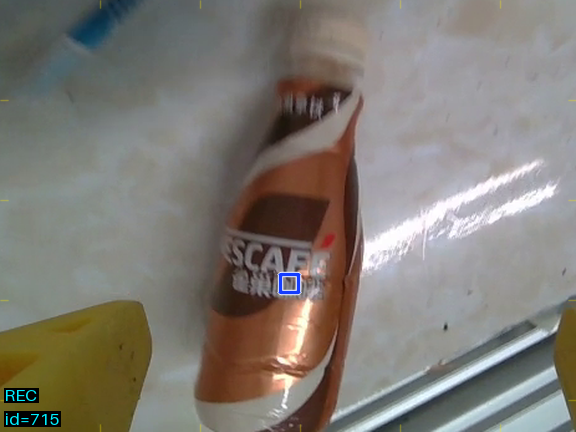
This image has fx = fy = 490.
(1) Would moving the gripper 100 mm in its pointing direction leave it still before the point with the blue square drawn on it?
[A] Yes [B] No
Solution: B
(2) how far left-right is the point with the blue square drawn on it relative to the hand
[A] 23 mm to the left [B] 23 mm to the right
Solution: A
